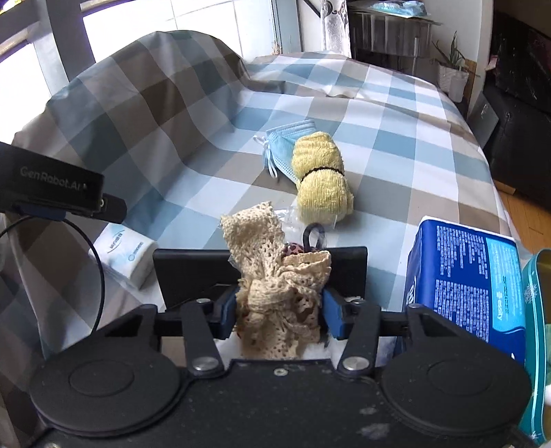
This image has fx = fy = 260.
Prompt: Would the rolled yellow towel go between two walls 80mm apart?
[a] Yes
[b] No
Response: [a] Yes

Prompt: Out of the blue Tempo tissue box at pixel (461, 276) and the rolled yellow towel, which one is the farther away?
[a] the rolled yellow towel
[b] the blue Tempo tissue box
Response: [a] the rolled yellow towel

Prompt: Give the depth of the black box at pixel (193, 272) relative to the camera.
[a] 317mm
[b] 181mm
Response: [b] 181mm

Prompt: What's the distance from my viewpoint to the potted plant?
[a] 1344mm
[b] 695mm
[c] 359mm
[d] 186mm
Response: [b] 695mm

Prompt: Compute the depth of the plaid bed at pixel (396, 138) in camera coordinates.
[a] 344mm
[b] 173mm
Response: [a] 344mm

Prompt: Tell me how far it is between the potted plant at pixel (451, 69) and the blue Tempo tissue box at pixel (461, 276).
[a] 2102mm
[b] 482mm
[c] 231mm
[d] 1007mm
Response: [d] 1007mm

